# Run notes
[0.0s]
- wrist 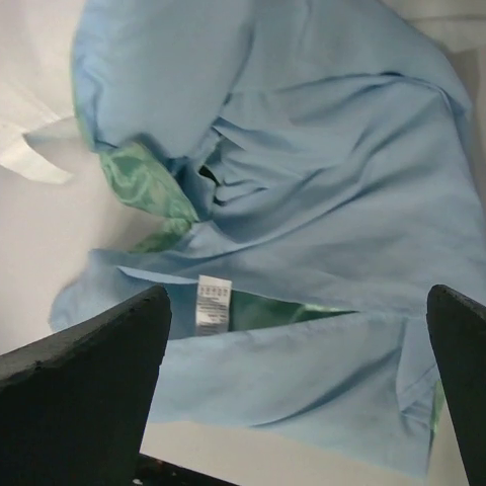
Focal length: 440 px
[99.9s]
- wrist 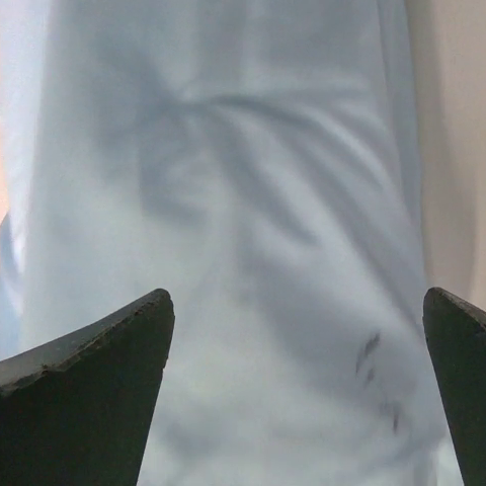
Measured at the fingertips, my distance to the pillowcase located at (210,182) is 9.3 cm.
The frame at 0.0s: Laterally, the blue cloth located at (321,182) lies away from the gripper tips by 2.3 cm right.
